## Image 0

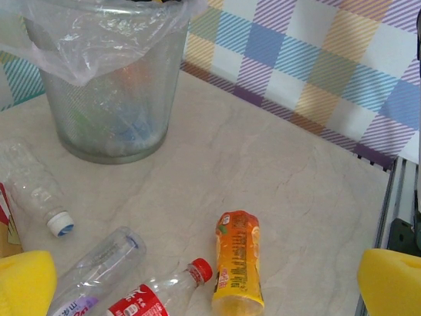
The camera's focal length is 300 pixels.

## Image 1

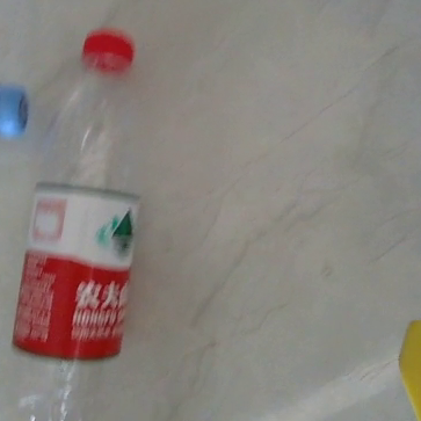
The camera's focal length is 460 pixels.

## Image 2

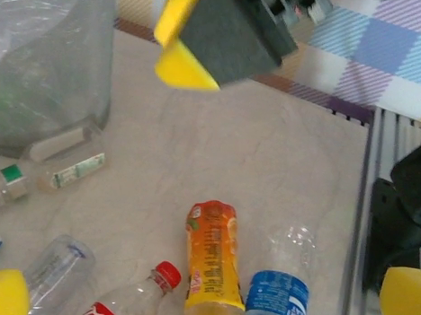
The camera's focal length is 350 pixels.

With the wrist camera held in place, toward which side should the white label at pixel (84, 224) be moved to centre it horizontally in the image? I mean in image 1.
right
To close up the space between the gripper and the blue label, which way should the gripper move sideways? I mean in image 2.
right
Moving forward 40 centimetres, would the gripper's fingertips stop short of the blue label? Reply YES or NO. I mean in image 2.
NO.
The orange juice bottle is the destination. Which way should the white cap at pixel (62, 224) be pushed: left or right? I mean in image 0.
right
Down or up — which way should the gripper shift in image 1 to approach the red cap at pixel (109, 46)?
up
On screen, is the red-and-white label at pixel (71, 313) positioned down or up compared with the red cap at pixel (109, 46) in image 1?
down
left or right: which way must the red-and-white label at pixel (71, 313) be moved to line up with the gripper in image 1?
right
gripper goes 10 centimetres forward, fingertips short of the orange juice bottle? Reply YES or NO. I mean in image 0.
YES.
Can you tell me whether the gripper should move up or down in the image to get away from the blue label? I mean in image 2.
up
